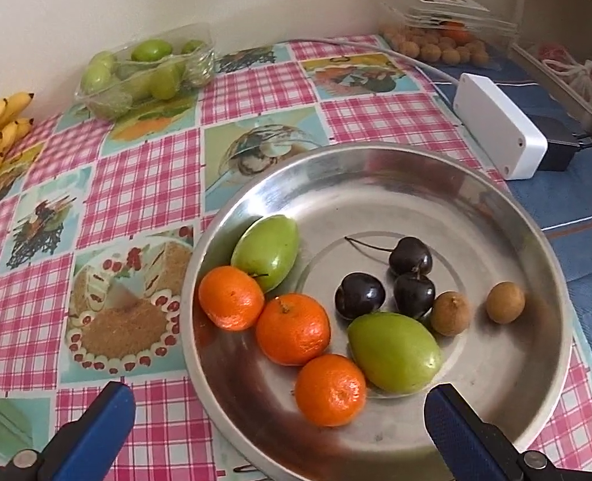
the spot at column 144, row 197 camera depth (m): 0.298
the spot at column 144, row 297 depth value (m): 0.235
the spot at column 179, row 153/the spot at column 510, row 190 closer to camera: spot at column 510, row 190
